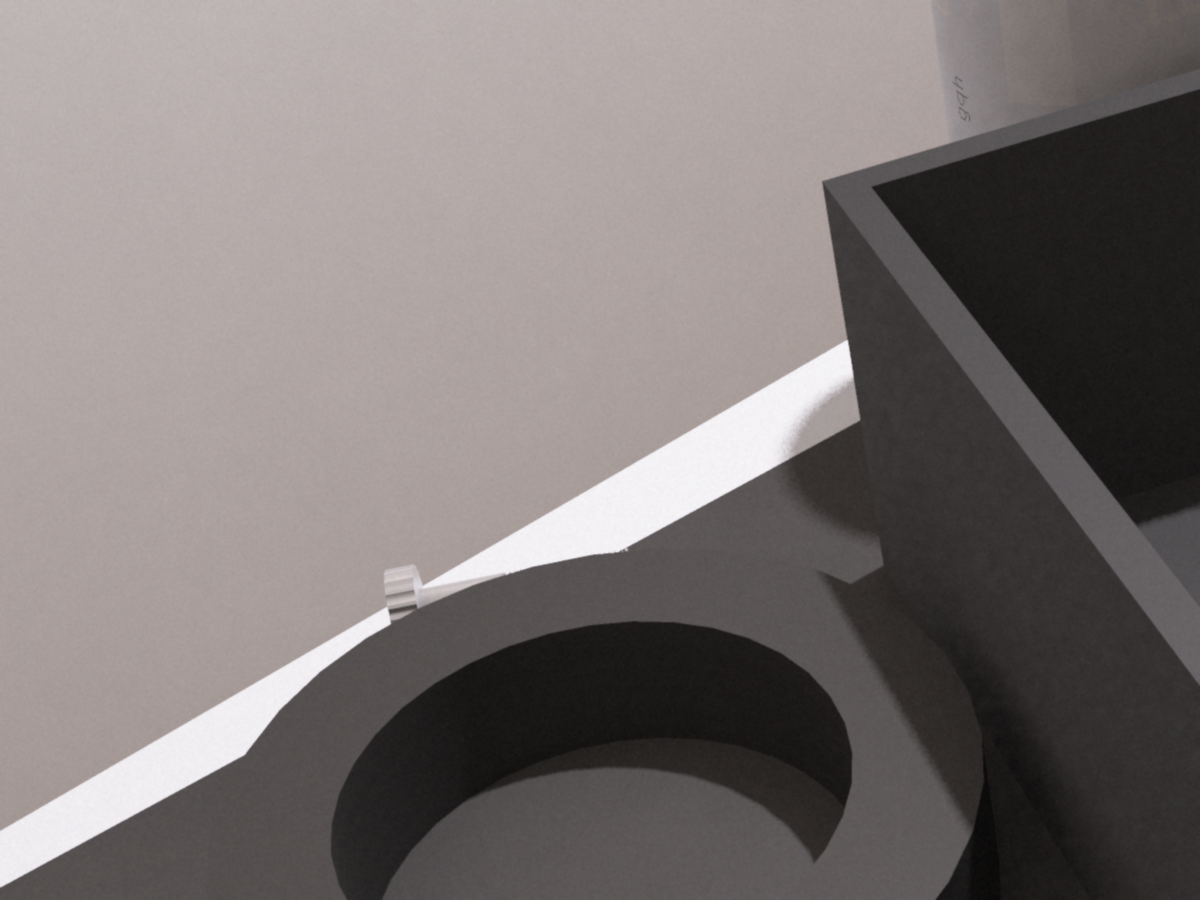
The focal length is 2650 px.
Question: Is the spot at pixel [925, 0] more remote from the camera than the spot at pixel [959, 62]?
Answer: Yes

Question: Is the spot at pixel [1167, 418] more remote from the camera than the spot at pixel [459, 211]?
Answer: No

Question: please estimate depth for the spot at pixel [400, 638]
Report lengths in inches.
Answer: 16.4

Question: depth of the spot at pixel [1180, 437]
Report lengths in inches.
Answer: 17.5

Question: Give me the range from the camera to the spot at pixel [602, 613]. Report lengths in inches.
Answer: 16.3

